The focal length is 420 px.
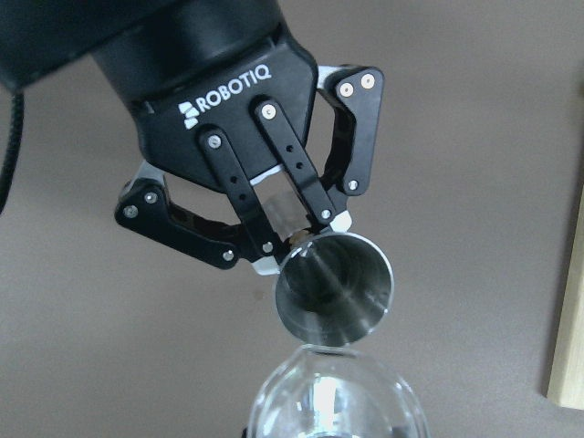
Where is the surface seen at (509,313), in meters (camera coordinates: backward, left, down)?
(-0.388, -0.199, 0.088)

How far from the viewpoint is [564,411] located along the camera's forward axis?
39.2 cm

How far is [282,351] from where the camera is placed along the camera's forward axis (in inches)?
14.53

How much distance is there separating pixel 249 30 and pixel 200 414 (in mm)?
324

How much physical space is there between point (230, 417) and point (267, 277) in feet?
0.408

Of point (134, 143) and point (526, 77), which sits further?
point (526, 77)

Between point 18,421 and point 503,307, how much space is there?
0.432 metres

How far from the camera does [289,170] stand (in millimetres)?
185

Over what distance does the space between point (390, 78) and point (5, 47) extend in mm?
343

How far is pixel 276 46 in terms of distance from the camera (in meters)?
0.166

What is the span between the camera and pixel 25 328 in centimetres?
34.9

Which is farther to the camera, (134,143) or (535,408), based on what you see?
(535,408)

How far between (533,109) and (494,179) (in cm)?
7.6

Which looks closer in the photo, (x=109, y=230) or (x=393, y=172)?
(x=109, y=230)

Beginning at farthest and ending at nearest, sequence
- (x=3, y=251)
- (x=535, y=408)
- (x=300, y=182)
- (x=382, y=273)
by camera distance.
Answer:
(x=535, y=408)
(x=3, y=251)
(x=300, y=182)
(x=382, y=273)

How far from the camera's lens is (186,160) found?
0.175 m

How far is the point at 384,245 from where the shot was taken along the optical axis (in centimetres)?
37.8

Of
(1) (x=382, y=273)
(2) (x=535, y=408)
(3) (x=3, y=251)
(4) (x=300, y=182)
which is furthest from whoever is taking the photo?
(2) (x=535, y=408)

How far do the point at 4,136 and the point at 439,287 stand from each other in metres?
0.395

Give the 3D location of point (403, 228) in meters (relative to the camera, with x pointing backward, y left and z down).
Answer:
(-0.380, -0.100, 0.010)

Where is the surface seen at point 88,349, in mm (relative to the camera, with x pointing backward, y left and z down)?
(-354, 172, 111)

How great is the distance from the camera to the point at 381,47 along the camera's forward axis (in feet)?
1.243

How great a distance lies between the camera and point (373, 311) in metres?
0.167
